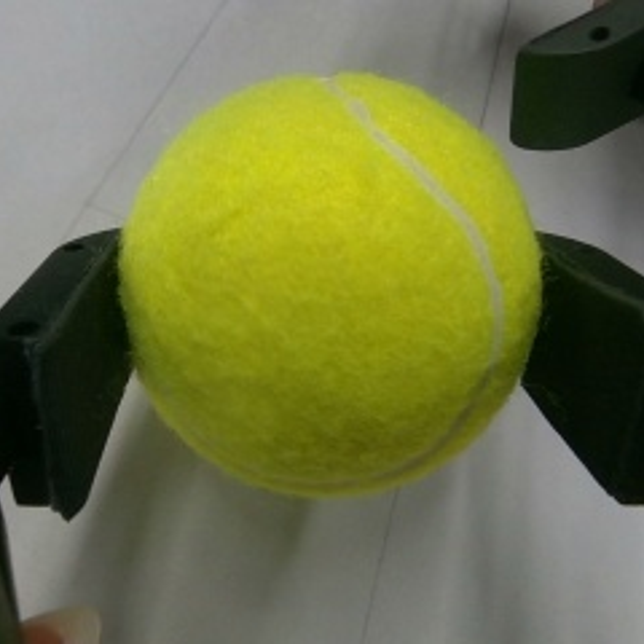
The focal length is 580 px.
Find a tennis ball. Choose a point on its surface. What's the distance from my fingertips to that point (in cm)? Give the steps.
Where the fingertips would meet: at (309, 297), depth ≈ 10.8 cm
Tennis ball: at (328, 261), depth ≈ 6.1 cm
Forward = object depth − fingertip depth = 6.1 − 10.8 = -4.7 cm
Right of the fingertips ≈ 0.0 cm
Down from the fingertips ≈ -0.2 cm
Straight-line distance = √(forward² + right² + down²) = √((-4.7)² + 0.0² + (-0.2)²) = 4.7 cm
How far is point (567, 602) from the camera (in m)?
0.126
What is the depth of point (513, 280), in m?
0.069
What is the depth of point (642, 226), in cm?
18.6
